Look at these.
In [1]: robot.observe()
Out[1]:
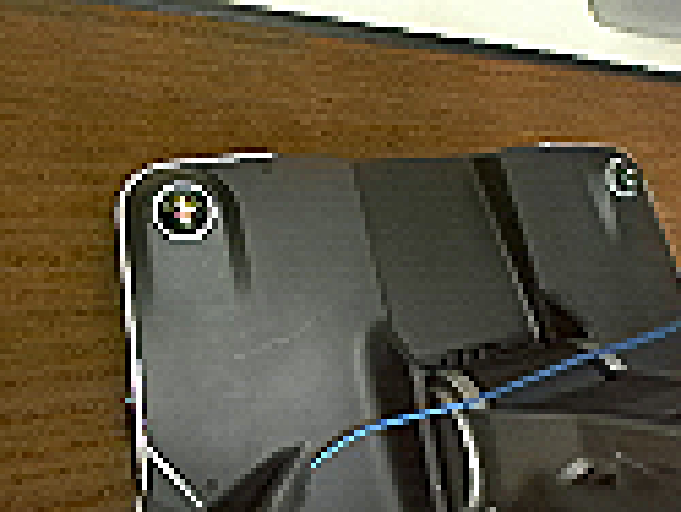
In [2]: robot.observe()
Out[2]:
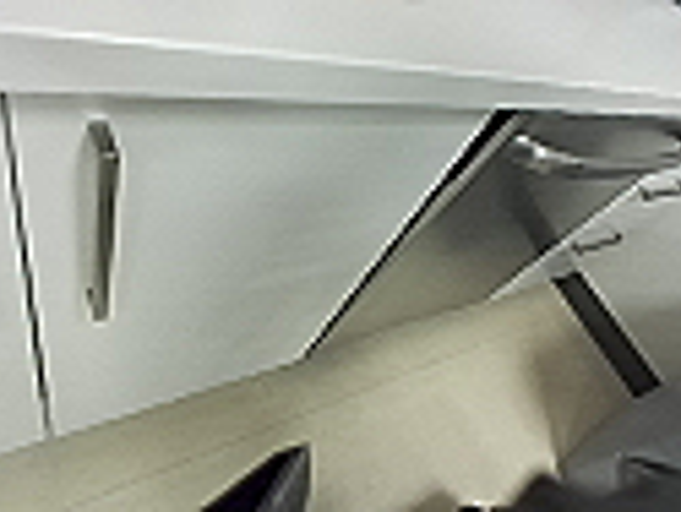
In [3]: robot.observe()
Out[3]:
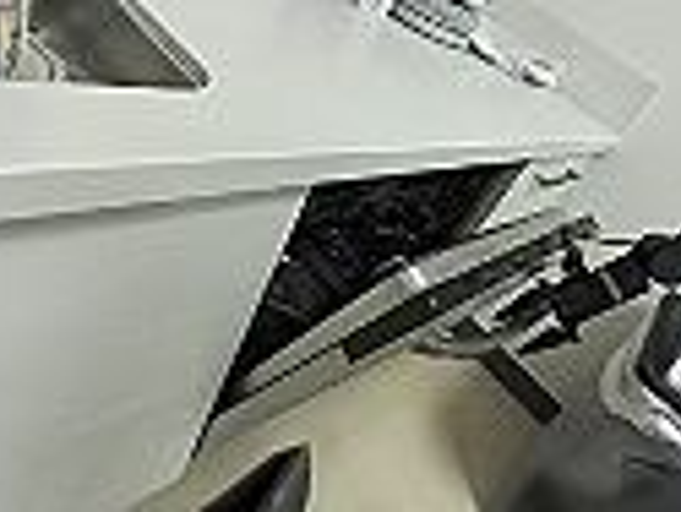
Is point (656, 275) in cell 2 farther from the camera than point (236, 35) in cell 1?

Yes.

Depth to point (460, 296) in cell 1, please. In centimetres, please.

53.7

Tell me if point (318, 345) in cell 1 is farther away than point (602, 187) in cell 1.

No.

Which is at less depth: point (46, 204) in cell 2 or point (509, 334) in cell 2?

point (46, 204) in cell 2

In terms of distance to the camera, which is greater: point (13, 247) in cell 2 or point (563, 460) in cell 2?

point (563, 460) in cell 2

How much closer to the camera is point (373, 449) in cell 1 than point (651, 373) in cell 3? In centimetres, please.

44.2

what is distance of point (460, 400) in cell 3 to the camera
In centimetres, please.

162.0

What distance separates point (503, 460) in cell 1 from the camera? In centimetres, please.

34.8

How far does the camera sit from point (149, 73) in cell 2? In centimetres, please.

30.6

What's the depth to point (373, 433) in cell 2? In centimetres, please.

118.4

